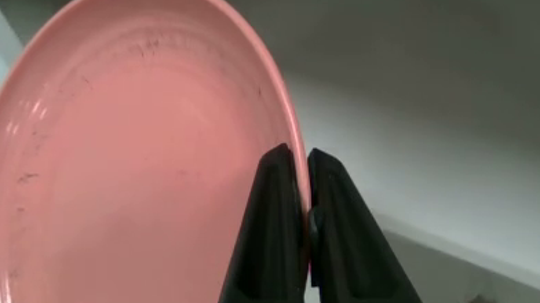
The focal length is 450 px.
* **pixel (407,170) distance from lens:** 0.27 metres
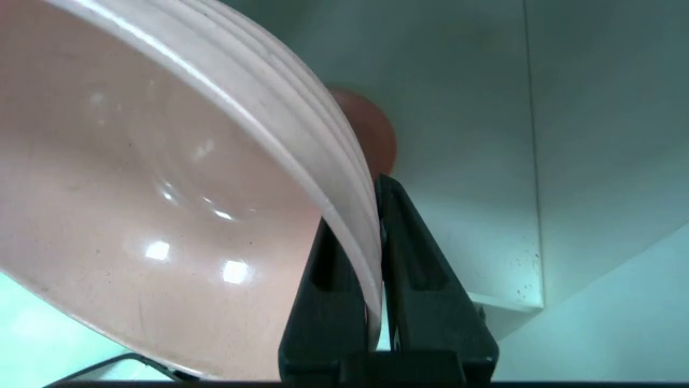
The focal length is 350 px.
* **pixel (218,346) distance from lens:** 0.15 metres
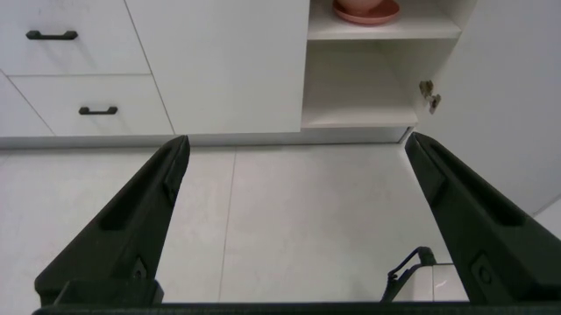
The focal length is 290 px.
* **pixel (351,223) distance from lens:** 0.80 metres
